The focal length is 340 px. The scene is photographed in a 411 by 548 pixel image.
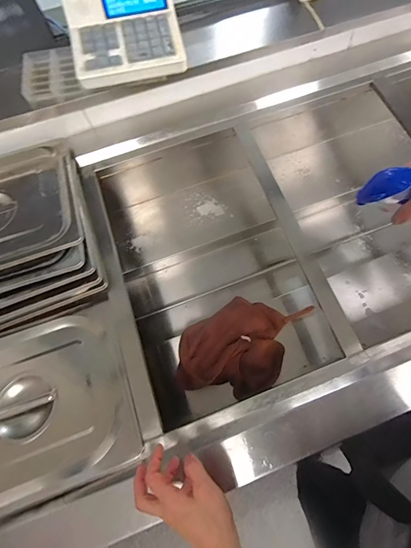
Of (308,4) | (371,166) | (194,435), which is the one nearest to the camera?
(194,435)

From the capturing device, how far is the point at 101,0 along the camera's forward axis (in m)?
0.61

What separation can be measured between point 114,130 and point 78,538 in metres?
1.25

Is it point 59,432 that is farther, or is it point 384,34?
point 384,34

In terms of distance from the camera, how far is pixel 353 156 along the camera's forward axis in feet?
2.96

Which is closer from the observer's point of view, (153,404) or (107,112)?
(153,404)

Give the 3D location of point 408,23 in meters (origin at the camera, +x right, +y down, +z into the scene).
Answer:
(0.487, -0.603, 0.736)

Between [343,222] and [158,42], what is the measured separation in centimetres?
58.7

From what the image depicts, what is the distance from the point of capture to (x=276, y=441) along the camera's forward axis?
1.633ft

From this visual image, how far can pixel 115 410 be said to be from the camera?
55.3 centimetres

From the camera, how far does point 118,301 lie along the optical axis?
608 mm

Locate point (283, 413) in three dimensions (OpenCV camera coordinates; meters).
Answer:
(0.118, 0.205, 0.505)

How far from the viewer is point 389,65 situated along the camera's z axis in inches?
29.10

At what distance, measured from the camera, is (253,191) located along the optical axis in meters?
0.86

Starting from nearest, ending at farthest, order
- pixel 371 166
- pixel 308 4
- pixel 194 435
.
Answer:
pixel 194 435
pixel 308 4
pixel 371 166

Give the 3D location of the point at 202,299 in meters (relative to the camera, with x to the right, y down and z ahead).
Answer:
(-0.003, 0.061, 0.841)

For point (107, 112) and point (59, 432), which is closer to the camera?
point (59, 432)

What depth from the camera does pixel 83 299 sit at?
2.016 ft

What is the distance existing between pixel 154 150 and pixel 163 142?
0.083 ft

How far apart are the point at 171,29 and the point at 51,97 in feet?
0.87

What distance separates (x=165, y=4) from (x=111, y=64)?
0.16m

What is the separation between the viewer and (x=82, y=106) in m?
0.68

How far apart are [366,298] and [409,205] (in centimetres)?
36.0
